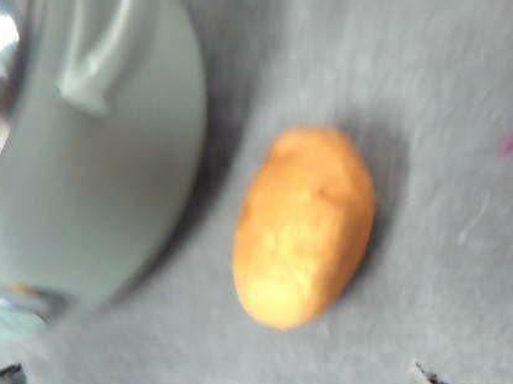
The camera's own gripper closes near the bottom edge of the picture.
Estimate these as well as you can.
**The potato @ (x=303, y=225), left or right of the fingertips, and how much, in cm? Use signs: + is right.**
3.2

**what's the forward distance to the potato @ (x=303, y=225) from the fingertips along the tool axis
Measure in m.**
0.110

